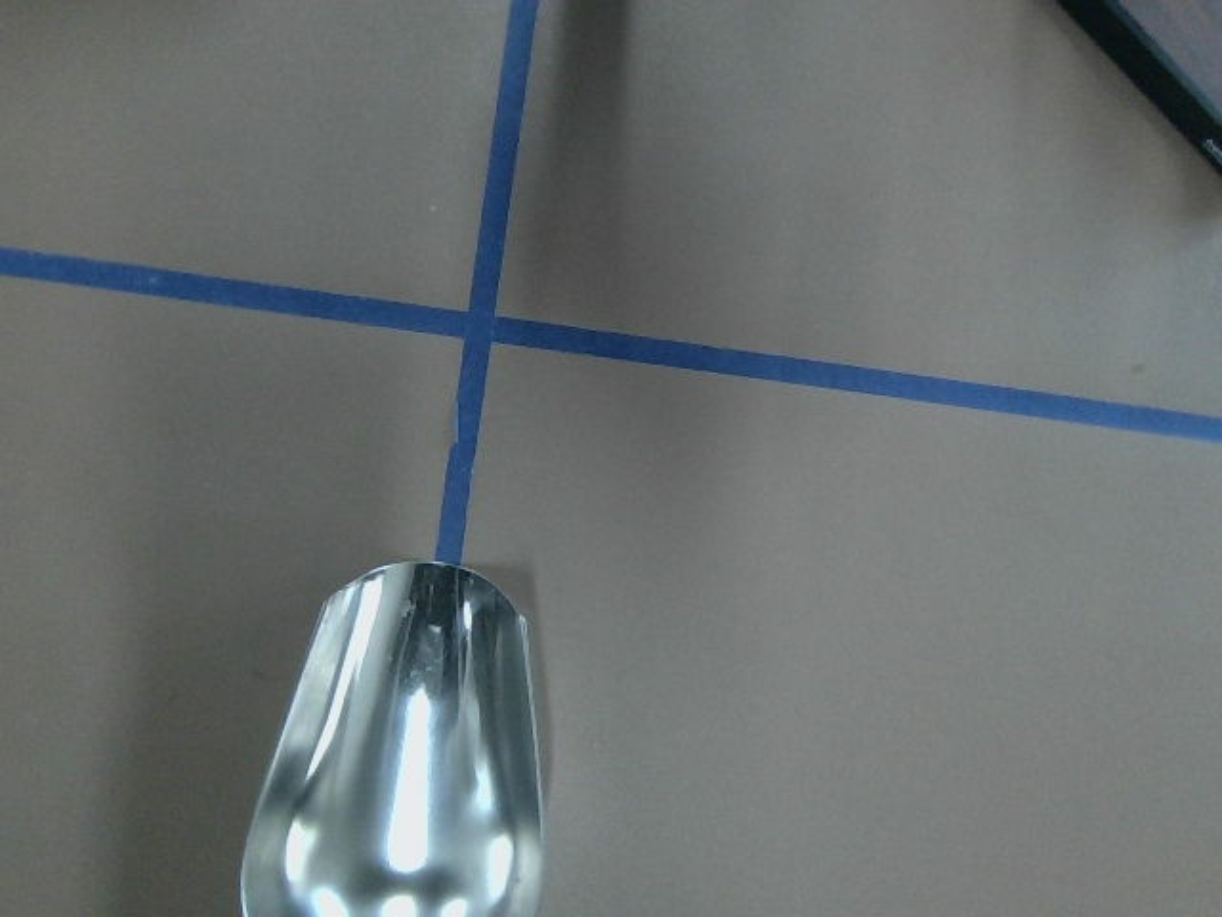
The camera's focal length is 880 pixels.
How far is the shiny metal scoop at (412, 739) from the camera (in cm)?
30.4
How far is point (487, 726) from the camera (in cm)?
31.0
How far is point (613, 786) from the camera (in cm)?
33.5
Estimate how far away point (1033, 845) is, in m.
0.348
